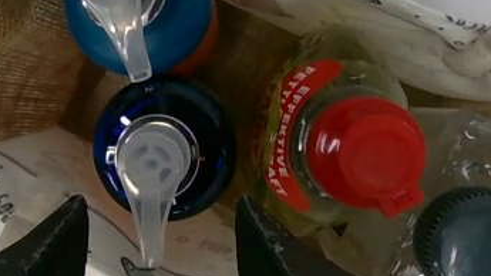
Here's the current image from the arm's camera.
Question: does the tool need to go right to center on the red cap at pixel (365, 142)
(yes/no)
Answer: yes

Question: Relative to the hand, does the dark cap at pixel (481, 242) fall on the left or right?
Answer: right

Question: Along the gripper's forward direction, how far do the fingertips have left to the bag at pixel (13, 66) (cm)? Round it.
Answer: 9

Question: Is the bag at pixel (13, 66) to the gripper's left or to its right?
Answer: left

